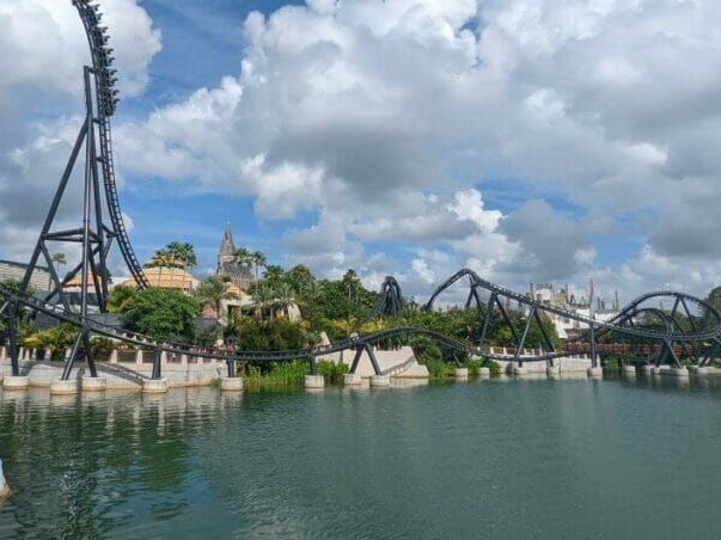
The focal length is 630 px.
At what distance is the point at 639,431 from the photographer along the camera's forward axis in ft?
102

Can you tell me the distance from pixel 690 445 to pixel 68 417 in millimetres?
27291

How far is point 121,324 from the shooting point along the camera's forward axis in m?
52.0

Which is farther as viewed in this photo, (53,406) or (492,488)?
(53,406)

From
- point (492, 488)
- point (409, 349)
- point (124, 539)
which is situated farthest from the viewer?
point (409, 349)

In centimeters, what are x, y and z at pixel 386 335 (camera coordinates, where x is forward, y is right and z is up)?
(6121, 228, -616)

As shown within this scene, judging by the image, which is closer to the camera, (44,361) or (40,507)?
(40,507)

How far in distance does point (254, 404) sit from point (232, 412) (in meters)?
4.33

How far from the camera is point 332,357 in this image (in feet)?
202

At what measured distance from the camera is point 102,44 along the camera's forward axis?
49.5m

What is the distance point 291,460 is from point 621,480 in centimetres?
1009

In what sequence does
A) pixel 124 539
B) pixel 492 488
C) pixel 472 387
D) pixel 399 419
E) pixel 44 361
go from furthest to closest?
pixel 472 387
pixel 44 361
pixel 399 419
pixel 492 488
pixel 124 539

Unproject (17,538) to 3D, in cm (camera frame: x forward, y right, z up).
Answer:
(1214, -683, -535)

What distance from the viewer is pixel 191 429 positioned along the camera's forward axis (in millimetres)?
27647

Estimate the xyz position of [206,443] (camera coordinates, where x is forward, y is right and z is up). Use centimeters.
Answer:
(2417, -598, -670)

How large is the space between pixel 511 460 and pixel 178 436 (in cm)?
1285

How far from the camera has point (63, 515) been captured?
1397 cm

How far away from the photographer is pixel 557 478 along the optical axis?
20.1 meters

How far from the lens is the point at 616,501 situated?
57.9ft

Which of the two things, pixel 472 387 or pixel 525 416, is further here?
pixel 472 387

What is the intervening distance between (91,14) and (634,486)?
1910 inches

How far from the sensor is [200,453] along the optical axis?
22227mm

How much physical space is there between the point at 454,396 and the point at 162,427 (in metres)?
24.8
